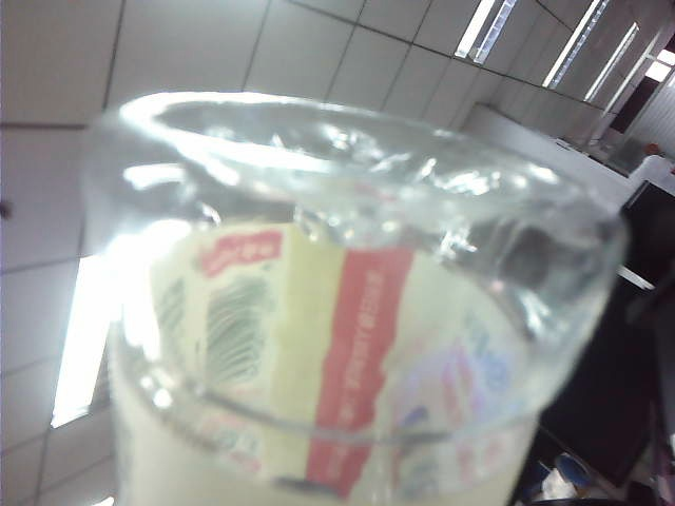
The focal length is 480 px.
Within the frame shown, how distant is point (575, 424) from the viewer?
1162 mm

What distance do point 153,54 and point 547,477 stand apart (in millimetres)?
1699

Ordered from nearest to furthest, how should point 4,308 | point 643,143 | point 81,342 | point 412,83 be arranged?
1. point 4,308
2. point 81,342
3. point 412,83
4. point 643,143

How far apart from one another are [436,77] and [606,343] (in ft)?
6.654

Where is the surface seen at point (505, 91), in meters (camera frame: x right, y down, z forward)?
(1.217, -1.247, 3.675)

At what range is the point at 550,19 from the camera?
3.447 m

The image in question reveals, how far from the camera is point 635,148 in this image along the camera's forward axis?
5.771m

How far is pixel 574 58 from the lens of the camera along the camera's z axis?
402.9 centimetres

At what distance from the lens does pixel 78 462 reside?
2591 mm

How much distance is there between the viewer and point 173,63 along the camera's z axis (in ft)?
5.167

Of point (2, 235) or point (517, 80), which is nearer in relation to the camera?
point (2, 235)

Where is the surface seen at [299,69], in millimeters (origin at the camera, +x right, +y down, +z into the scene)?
(-200, -779, 2017)

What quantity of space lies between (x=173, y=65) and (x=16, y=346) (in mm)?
1191

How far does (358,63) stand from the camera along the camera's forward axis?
2.287 meters

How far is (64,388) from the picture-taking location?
215.0cm

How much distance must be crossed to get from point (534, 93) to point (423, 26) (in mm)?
2001

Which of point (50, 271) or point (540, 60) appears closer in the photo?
point (50, 271)

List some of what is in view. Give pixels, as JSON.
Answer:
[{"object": "plastic bottle", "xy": [348, 317]}]
